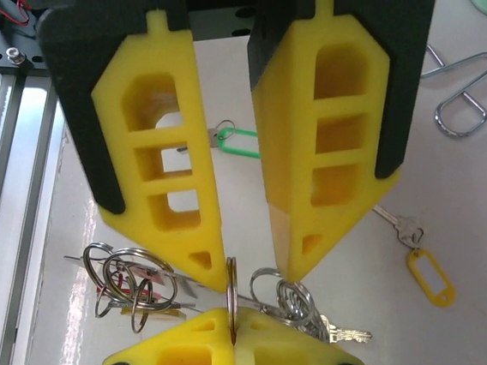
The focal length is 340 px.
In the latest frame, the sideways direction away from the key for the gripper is left.
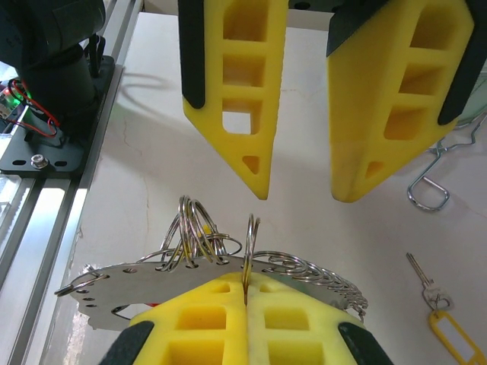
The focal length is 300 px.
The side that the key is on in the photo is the right.
